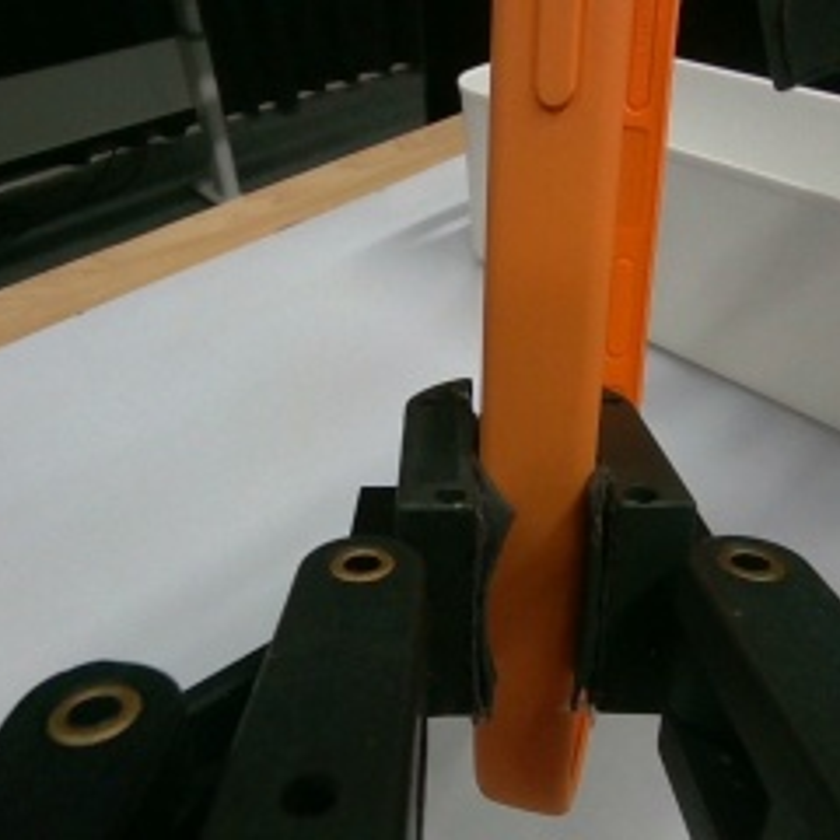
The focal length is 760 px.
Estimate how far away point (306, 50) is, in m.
2.286
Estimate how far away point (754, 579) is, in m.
0.070
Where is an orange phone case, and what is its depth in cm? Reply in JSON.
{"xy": [561, 40], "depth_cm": 7.0}
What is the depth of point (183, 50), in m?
1.631
